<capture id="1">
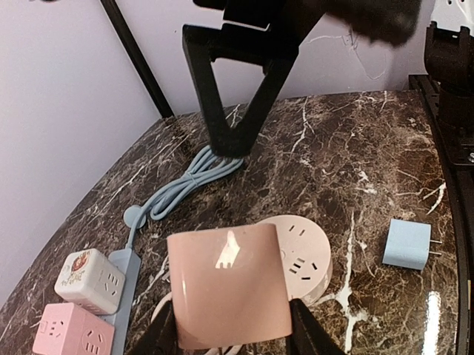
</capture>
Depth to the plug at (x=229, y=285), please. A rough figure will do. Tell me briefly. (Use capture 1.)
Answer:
Somewhere near 8 centimetres.
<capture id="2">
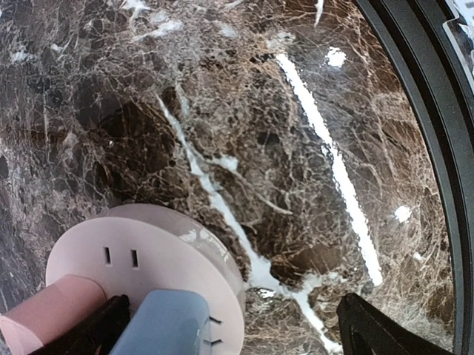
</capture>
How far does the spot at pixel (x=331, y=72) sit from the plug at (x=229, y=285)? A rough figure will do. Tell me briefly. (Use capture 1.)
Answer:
About 58 centimetres.
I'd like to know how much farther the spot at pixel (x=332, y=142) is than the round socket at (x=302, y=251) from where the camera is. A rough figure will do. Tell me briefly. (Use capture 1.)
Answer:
About 14 centimetres further away.
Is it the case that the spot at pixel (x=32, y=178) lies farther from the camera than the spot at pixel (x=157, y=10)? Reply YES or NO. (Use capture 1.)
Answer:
NO.
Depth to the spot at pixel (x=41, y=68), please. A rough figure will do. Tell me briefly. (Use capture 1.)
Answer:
Maybe 46 centimetres.
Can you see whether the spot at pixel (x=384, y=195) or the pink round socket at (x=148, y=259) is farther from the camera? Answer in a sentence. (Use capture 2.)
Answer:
The more distant is the spot at pixel (x=384, y=195).
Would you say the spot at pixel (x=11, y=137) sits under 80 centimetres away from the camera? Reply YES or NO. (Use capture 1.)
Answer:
YES.
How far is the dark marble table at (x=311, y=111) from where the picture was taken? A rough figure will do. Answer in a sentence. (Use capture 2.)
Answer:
The dark marble table at (x=311, y=111) sits about 11 centimetres away.
